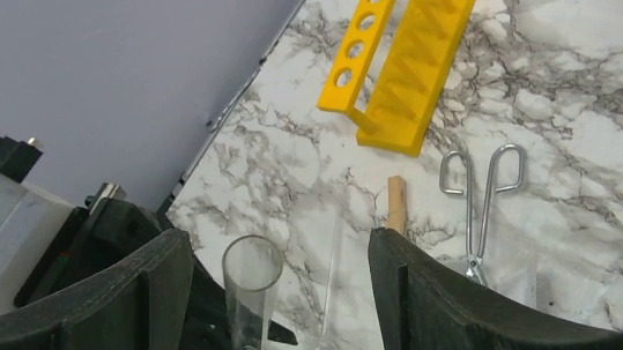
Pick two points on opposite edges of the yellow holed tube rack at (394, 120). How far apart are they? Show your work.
True size ≈ 11.4 cm
Edges: (355, 14), (455, 51)
Size in the image = sqrt((455 - 355)^2 + (51 - 14)^2) = 107 px
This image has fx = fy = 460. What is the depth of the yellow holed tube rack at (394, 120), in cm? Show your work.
Distance = focal length * true size / size in the image = 460 * 11.4 / 107 = 49.0 cm
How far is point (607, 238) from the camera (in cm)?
34.8
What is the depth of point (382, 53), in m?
0.551
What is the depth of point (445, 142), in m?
0.460
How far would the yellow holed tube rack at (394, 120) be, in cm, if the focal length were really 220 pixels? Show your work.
Distance = focal length * true size / size in the image = 220 * 11.4 / 107 = 23.4 cm
